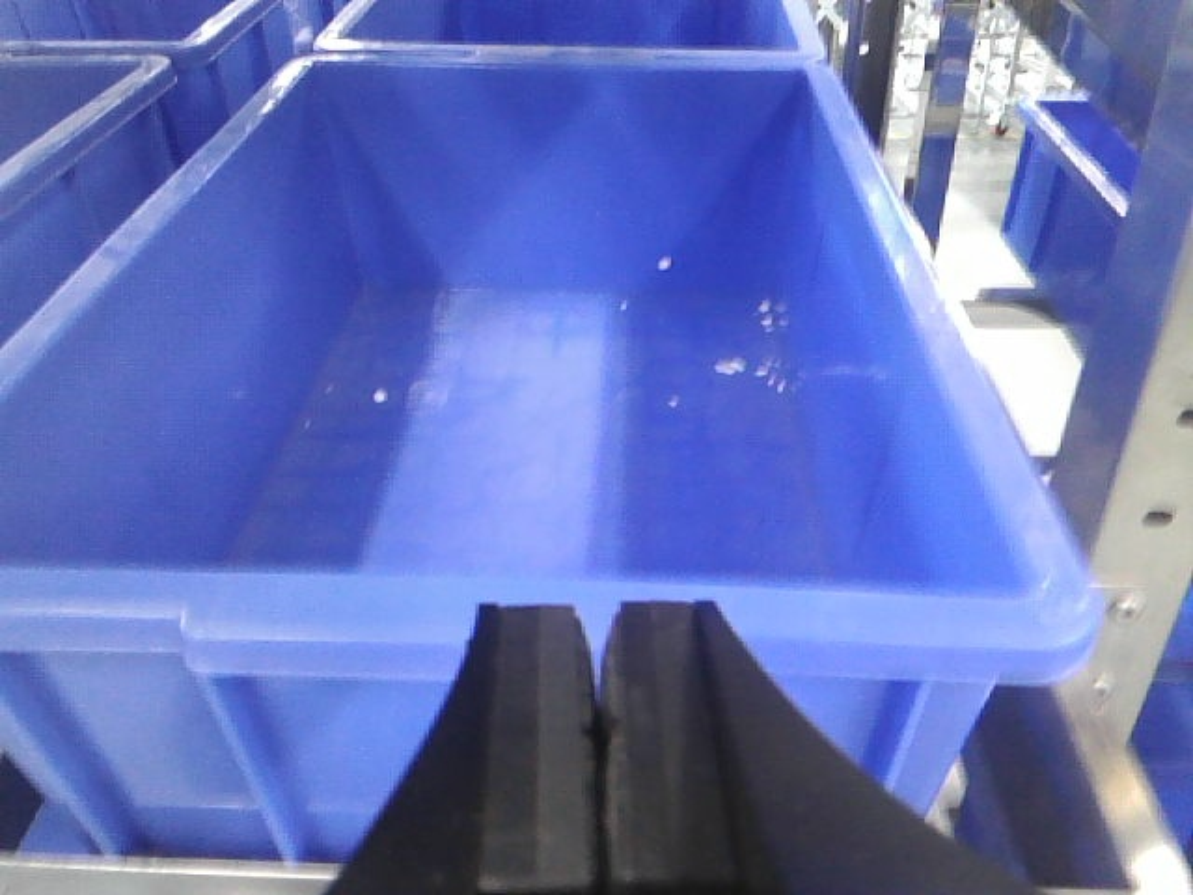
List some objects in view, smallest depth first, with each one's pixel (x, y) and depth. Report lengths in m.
metal post: [1123, 476]; 0.387 m
blue plastic bin: [82, 140]; 0.502 m
blue plastic bin: [407, 347]; 0.631 m
metal post: [871, 55]; 0.934 m

